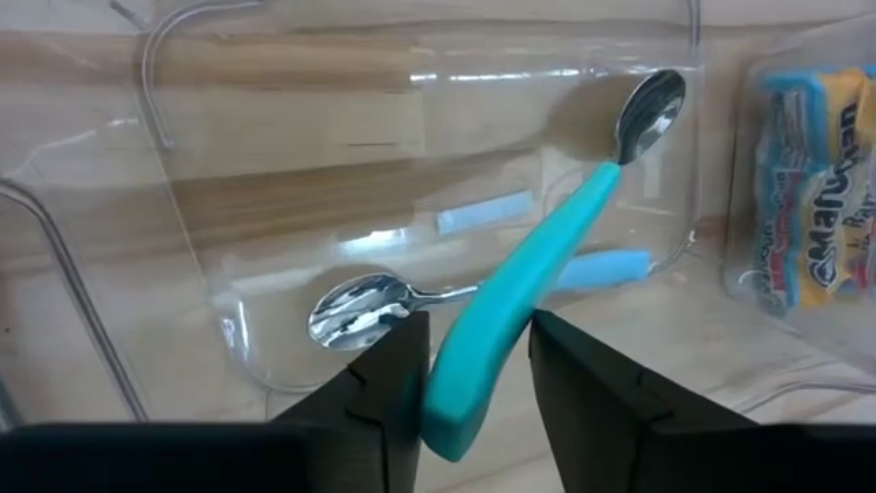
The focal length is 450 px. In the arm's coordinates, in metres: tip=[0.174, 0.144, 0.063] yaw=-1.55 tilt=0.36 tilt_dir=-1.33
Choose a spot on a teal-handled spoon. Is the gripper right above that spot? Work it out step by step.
Teal-handled spoon: at (549, 247)
Where the gripper would land: (400, 249)
Gap right in the image ~ 0.016 m
Gap up in the image ~ 0.020 m
Image right, in the arm's axes = (cos(yaw), sin(yaw)) = (cos(-1.55), sin(-1.55)) = (0.021, -1.000)
Image up, in the arm's axes = (-sin(yaw), cos(yaw)) = (1.000, 0.021)
Move = gap right * image right + gap up * image up = 0.016 * (0.021, -1.000) + 0.020 * (1.000, 0.021) = (0.020, -0.016) m
Target = tip + move = (0.174, 0.144) + (0.020, -0.016) = (0.194, 0.128) m
Distance to move = sqrt(0.020**2 + (-0.016)**2) = 0.026 m
Lined up (within 0.02 m)? 0.026 >= 0.02, so no
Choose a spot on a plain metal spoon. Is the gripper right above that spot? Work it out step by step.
Plain metal spoon: at (359, 304)
Where the gripper would land: (400, 249)
Gap right in the image ~ -0.020 m
Gap up in the image ~ -0.016 m
Image right, in the arm's axes = (cos(yaw), sin(yaw)) = (cos(-1.55), sin(-1.55)) = (0.021, -1.000)
Image up, in the arm's axes = (-sin(yaw), cos(yaw)) = (1.000, 0.021)
Move = gap right * image right + gap up * image up = -0.020 * (0.021, -1.000) + (-0.016) * (1.000, 0.021) = (-0.016, 0.020) m
Target = tip + move = (0.174, 0.144) + (-0.016, 0.020) = (0.158, 0.164) m
Distance to move = sqrt((-0.016)**2 + 0.020**2) = 0.026 m
Lined up (within 0.02 m)? 0.026 >= 0.02, so no
